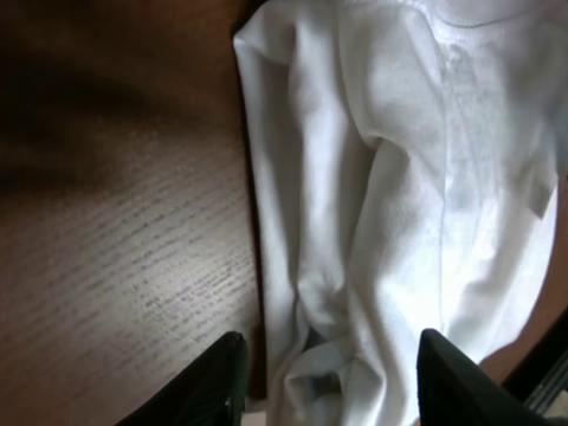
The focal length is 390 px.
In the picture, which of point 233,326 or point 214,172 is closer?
point 214,172

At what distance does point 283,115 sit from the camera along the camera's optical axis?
0.497 feet

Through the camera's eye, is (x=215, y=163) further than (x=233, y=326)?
No

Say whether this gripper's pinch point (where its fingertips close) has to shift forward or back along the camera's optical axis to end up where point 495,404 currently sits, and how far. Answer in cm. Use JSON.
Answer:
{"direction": "back", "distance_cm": 3.8}

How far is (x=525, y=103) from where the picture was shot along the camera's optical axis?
0.539 ft

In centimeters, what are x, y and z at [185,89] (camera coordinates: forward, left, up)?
(13.5, 3.3, 4.2)

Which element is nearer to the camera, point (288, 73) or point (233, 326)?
point (288, 73)

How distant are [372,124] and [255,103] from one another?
0.045 metres

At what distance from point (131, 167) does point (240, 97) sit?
4.6cm

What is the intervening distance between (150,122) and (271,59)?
49mm

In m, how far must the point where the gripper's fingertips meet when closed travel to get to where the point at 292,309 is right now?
0.075

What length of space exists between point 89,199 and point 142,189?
16 mm

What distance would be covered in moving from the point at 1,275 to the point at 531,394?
390mm

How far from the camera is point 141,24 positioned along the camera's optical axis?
12.4cm

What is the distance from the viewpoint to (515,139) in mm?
166

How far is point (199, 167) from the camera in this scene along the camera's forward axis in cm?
14.4

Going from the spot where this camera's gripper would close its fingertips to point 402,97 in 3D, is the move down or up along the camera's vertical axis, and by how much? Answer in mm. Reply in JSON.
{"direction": "up", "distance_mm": 73}

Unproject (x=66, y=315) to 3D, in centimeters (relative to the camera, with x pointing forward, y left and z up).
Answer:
(13.7, 7.3, -3.5)

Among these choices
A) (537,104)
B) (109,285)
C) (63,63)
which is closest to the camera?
(63,63)

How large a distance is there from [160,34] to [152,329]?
4.15 inches

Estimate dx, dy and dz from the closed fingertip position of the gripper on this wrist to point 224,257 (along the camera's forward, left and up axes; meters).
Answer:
(0.064, 0.033, 0.016)

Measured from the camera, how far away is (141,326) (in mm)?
151

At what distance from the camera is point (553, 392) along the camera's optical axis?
1.098ft

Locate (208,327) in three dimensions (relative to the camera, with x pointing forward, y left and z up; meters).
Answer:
(0.164, 0.031, -0.048)

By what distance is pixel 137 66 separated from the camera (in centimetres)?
12.7

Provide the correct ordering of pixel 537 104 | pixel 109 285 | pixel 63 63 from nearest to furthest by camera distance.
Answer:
pixel 63 63
pixel 109 285
pixel 537 104

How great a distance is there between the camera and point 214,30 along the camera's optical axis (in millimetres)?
134
